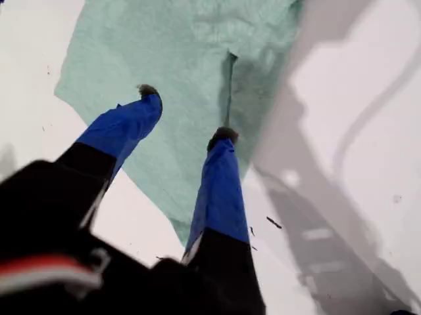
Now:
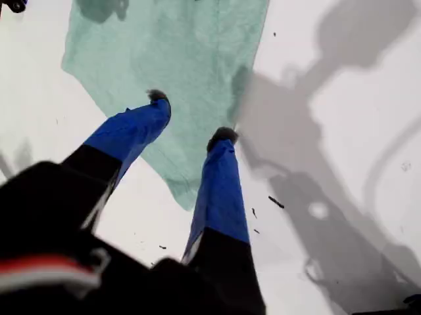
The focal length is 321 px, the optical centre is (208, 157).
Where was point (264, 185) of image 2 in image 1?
[263, 206]
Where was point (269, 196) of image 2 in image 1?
[267, 216]
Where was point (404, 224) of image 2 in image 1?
[393, 249]
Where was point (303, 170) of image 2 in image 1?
[301, 195]
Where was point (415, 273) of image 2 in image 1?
[402, 292]
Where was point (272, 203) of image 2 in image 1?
[270, 223]
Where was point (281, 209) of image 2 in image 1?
[278, 230]
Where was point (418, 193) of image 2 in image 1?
[407, 223]
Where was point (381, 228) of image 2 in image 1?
[372, 251]
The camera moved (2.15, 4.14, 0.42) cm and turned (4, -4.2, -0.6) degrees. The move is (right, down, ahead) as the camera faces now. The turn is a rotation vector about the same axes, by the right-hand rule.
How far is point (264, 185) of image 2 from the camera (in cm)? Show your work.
Match in image 1: (263, 206)
Lens distortion: small
With the camera's turn undone = (263, 206) rotated by (-4, 4.2, 0.6) degrees = (288, 231)
Parallax in y = 231 - 185 = 46 px
Pixels from centre = 231 - 157 = 74 px
Depth = (focal length × move down - pixels from centre × move ahead) / parallax = (321 × 4.14 - 74 × 0.42) / 46 = (1328.94 - 31.08) / 46 = 1297.86 / 46 = 28.2 cm
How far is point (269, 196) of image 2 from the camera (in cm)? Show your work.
Match in image 1: (267, 216)
Lens distortion: small
With the camera's turn undone = (267, 216) rotated by (-4, 4.2, 0.6) degrees = (292, 241)
Parallax in y = 241 - 196 = 45 px
Pixels from centre = 241 - 157 = 84 px
Depth = (focal length × move down - pixels from centre × move ahead) / parallax = (321 × 4.14 - 84 × 0.42) / 45 = (1328.94 - 35.28) / 45 = 1293.66 / 45 = 28.7 cm
